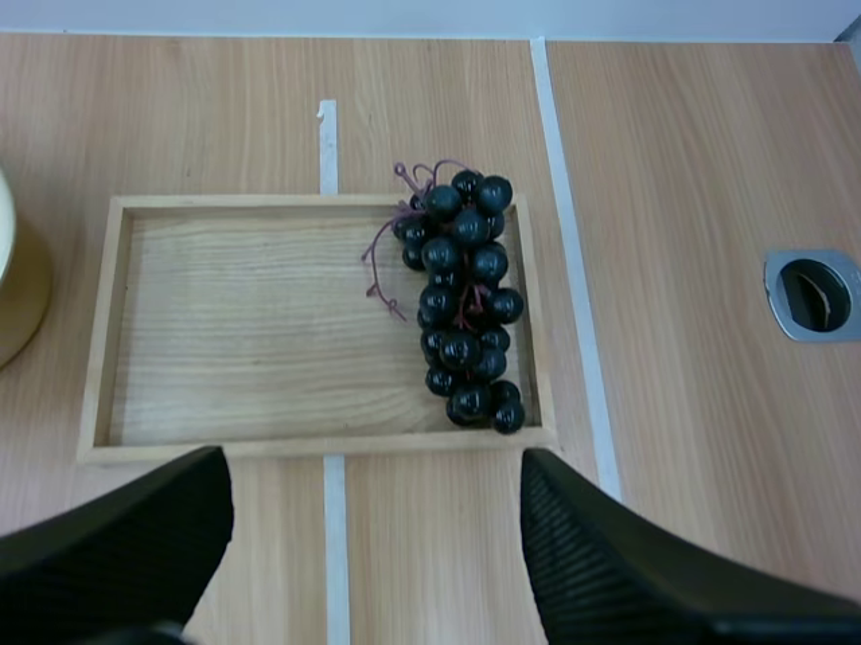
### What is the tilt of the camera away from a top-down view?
18 degrees

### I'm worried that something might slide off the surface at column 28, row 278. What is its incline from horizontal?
78 degrees

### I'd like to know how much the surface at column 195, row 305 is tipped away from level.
0 degrees

